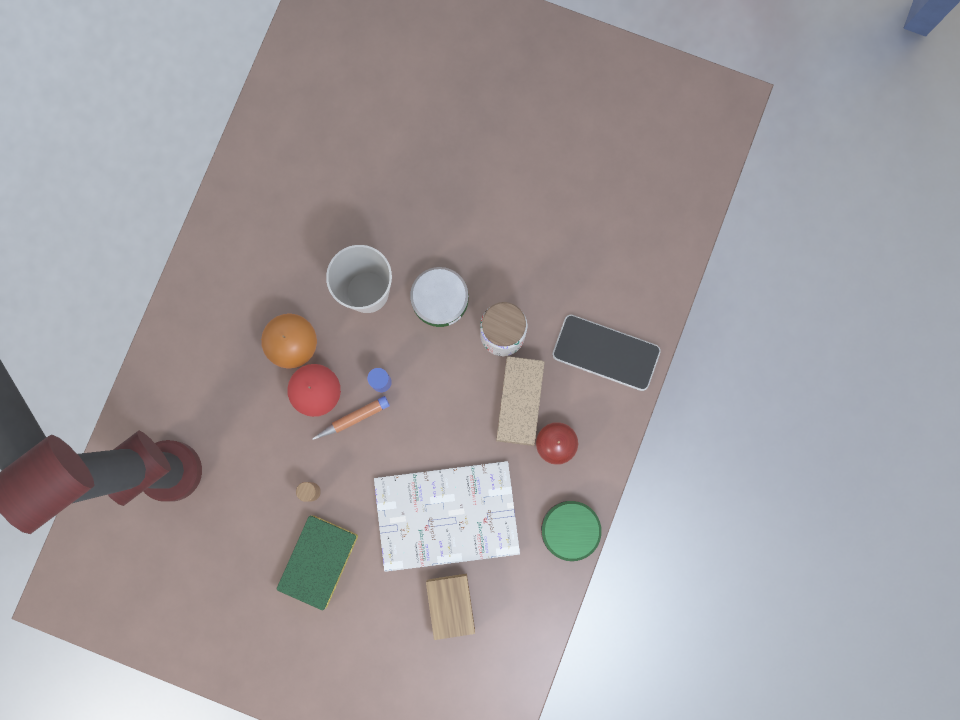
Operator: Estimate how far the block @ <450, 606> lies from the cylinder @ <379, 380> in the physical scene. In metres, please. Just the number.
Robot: 0.3
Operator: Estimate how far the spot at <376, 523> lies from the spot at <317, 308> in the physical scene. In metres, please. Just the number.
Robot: 0.3
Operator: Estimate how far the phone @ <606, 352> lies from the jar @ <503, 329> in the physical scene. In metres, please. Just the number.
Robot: 0.2
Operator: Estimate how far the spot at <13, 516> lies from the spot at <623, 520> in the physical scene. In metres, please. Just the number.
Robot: 1.5
